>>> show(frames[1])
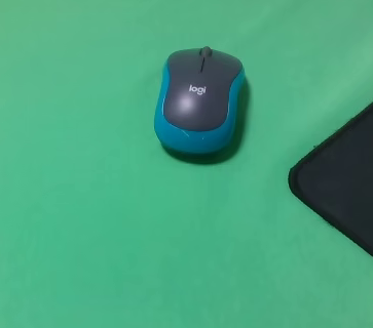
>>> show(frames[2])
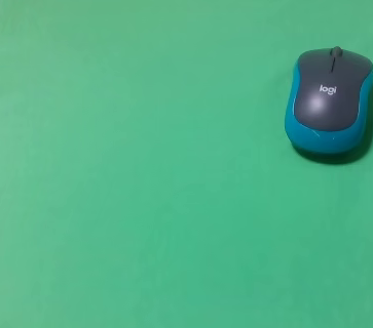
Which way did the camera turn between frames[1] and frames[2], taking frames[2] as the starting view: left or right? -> right
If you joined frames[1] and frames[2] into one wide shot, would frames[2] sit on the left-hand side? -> yes
